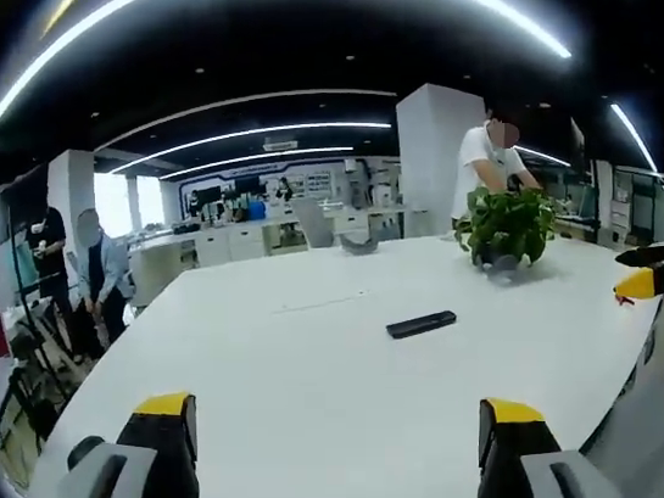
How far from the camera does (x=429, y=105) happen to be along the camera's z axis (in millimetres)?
2518

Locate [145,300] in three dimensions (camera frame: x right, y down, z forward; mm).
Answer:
(-2195, 539, 2398)

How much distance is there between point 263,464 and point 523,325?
1.700 feet

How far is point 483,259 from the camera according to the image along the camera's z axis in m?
0.73

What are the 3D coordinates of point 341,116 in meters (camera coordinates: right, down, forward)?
(0.150, -2.318, 4.060)

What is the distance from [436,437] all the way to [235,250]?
8.683ft

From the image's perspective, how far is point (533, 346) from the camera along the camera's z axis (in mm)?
333

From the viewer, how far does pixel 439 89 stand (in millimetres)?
2467

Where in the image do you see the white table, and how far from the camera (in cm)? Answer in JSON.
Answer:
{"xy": [302, 373], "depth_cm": 37.4}

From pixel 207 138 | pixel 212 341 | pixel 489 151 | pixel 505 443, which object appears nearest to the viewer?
pixel 505 443

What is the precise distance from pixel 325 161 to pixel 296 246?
7.220 feet

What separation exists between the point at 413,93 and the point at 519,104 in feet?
5.26

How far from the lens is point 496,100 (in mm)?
2581

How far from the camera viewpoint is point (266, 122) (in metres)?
3.93

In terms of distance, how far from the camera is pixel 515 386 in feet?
0.85

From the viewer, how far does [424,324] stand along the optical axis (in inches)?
18.29

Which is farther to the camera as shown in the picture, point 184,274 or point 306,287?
point 184,274

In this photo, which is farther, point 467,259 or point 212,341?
point 467,259
